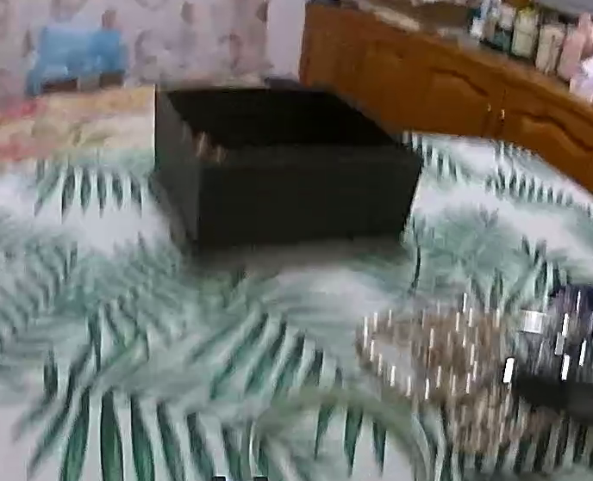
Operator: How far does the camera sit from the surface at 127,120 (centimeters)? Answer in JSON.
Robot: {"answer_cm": 124.8}
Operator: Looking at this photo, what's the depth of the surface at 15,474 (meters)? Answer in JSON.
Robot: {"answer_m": 0.152}
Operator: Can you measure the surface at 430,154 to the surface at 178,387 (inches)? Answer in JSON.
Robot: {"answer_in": 13.4}
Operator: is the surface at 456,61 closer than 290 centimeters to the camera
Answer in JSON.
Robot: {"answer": true}
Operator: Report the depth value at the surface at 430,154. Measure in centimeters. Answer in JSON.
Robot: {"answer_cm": 46.2}
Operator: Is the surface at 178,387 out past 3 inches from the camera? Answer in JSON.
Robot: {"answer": true}
